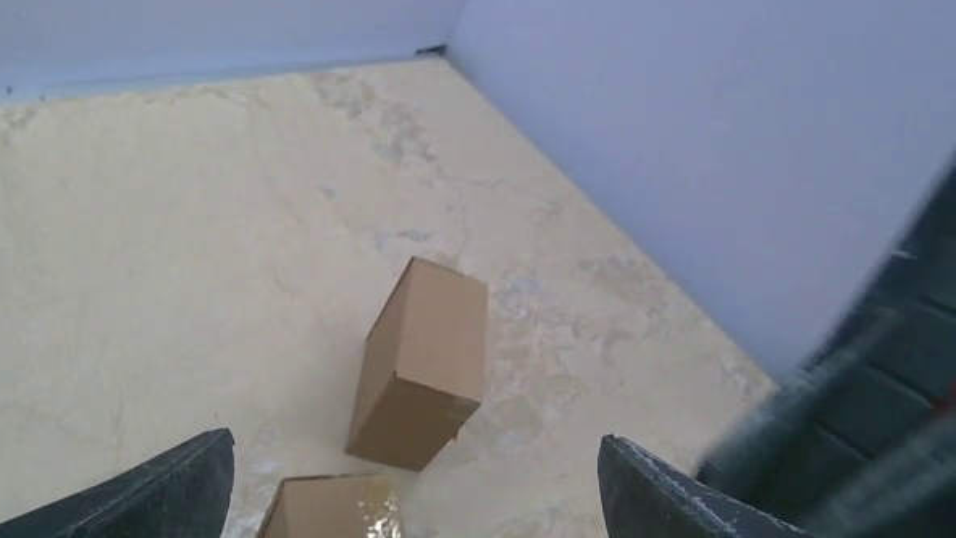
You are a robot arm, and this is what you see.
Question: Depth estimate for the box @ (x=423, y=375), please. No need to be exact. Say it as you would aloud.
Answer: Thirty-nine centimetres

